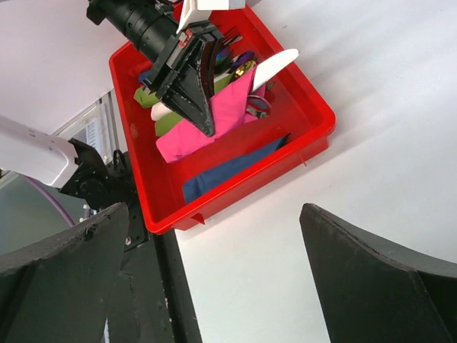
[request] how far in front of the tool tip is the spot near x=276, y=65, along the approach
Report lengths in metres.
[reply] 0.206 metres or so.
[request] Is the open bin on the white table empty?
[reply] No, it isn't.
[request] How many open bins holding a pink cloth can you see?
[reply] Just one
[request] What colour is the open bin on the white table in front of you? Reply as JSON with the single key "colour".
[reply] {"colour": "red"}
